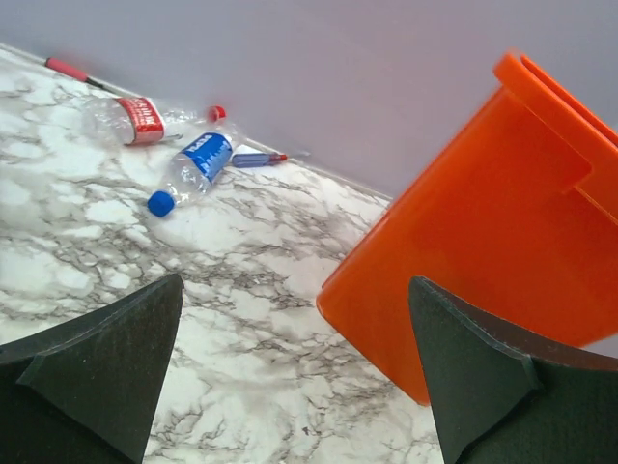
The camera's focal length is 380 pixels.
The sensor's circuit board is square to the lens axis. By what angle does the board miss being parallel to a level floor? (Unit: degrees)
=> 53°
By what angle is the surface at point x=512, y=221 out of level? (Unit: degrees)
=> 84°
